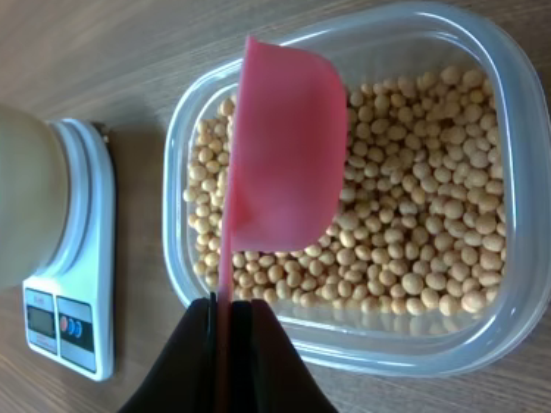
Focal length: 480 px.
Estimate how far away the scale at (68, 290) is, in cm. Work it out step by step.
Real size ≈ 21.5 cm
Edge pixels: (68, 119), (68, 366)
Apparent size = 366 - 119 = 247 px
Distance = focal length · real size / apparent size = 480 · 21.5 / 247 = 41.8 cm
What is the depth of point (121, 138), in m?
0.413
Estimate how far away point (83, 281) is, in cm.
38.9
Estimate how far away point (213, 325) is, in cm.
8.0
